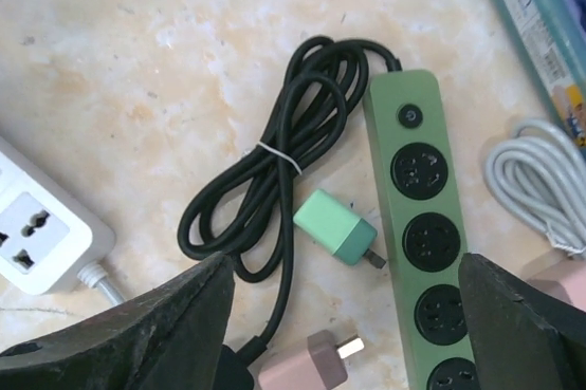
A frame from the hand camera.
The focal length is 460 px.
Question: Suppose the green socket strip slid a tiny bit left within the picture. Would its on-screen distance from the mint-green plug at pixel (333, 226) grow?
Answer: no

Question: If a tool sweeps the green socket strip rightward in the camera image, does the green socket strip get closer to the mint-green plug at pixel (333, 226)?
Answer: no

